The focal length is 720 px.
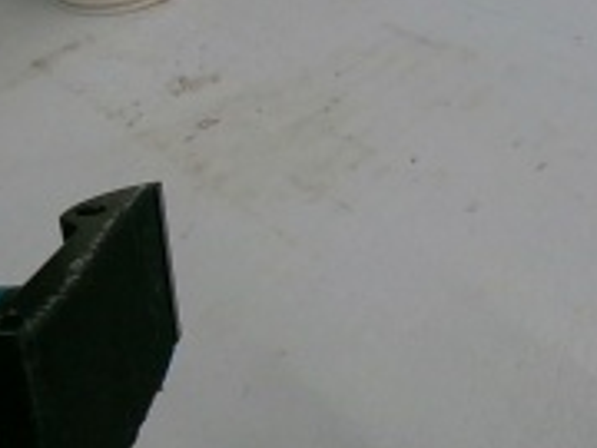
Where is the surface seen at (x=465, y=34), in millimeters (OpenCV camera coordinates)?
(73, -81, 310)

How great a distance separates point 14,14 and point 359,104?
19.1cm

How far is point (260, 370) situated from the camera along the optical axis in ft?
0.652

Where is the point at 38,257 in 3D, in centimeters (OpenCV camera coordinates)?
(-8.4, 1.1, 24.3)

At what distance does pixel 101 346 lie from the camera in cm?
9.1

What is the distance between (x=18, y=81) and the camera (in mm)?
324

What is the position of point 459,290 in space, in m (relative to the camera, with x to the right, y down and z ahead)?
(0.048, 0.020, 0.209)

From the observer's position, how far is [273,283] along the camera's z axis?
221mm

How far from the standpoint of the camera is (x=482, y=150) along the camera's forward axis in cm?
25.3

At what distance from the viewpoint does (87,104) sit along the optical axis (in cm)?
30.5

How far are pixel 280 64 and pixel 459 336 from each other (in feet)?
0.518

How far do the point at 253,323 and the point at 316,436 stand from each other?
0.042m

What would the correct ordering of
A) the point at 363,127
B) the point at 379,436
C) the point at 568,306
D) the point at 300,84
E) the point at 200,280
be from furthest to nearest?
the point at 300,84 > the point at 363,127 > the point at 200,280 > the point at 568,306 > the point at 379,436

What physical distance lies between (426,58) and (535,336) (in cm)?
14.7

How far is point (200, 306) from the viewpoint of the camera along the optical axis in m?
0.218

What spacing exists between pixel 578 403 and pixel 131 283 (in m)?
0.127

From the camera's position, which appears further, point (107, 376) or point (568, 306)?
point (568, 306)

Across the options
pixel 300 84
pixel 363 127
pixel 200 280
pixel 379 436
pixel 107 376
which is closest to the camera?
pixel 107 376

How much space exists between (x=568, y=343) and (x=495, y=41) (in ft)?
0.522

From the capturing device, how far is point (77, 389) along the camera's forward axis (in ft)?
0.276

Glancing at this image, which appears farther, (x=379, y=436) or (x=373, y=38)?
(x=373, y=38)

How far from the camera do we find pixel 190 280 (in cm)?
22.6

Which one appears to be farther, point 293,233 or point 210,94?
point 210,94
